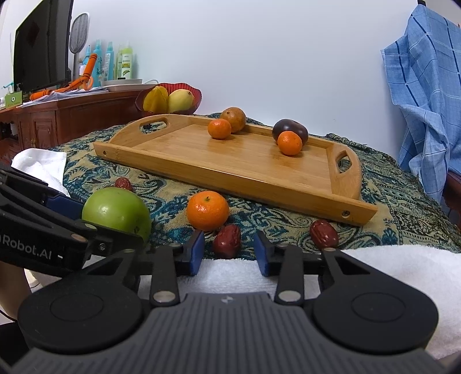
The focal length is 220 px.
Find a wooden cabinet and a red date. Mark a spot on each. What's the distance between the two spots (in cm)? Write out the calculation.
Wooden cabinet: at (58, 121), depth ≈ 43.0 cm
Red date: at (227, 241), depth ≈ 15.6 cm
Offset in the image plane ≈ 51.0 cm
Depth offset = 43.0 − 15.6 = 27.4 cm
Total distance = √(offset in the image plane² + depth offset²) = √(51.0² + 27.4²) = 57.9 cm
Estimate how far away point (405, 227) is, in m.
0.187
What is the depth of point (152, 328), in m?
0.042
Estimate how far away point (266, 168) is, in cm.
28.2
